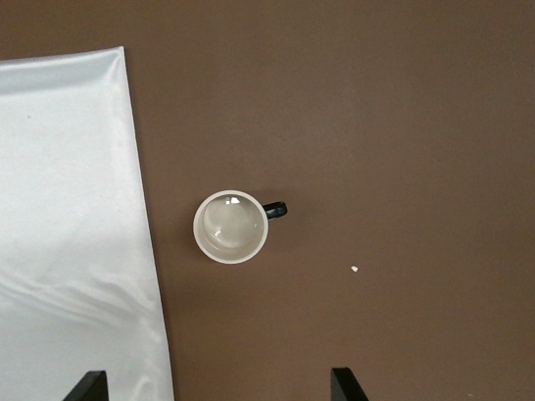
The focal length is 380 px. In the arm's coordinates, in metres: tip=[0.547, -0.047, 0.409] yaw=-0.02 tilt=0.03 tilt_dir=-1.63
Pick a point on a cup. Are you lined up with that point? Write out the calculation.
Cup: pixel (230, 225)
Where the gripper would land: (235, 238)
Error right in the image ≈ -0.007 m
Error up in the image ≈ 0.020 m
Image right, in the arm's axes = (cos(yaw), sin(yaw)) = (cos(-0.02), sin(-0.02)) = (1.000, -0.020)
Image up, in the arm's axes = (-sin(yaw), cos(yaw)) = (0.020, 1.000)
Move = error right × image right + error up × image up = -0.007 × (1.000, -0.020) + 0.020 × (0.020, 1.000) = (-0.007, 0.020) m
Target = tip + move = (0.547, -0.047) + (-0.007, 0.020) = (0.540, -0.027) m
Length of the move = √((-0.007)² + 0.020²) = 0.021 m
Lined up (within 0.02 m)? 0.021 ≥ 0.02, so no
